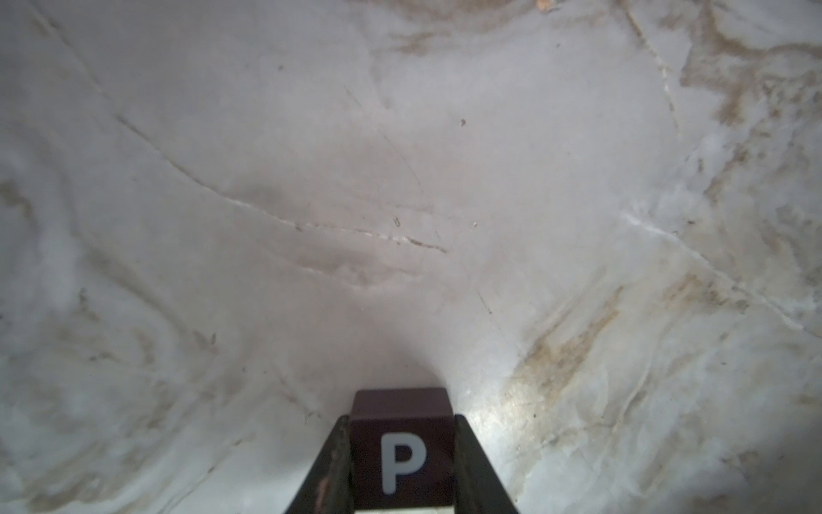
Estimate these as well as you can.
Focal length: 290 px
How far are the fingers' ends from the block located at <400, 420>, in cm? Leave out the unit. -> 1.8
